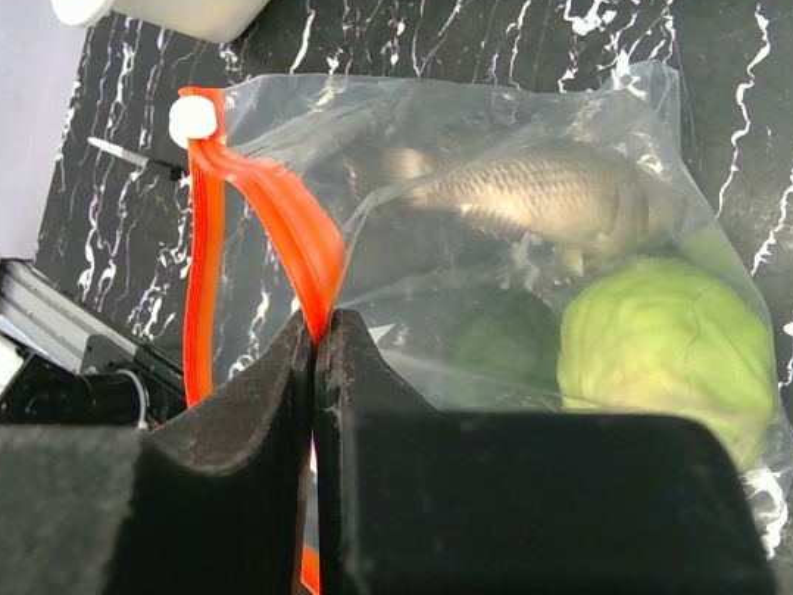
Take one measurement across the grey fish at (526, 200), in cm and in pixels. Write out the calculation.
Actual size ≈ 6.5 cm
Endpoints: (510, 239), (551, 142)
Size in pixels = √((551 − 510)² + (239 − 142)²) = 105 px
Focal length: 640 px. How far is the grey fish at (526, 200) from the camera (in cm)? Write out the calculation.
Distance = focal length × actual size / size in pixels = 640 × 6.5 / 105 = 39.6 cm
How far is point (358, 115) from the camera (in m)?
0.47
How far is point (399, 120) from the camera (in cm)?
44.5
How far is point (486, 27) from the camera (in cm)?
41.0
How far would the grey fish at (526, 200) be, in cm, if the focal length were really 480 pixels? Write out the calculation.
Distance = focal length × actual size / size in pixels = 480 × 6.5 / 105 = 29.7 cm
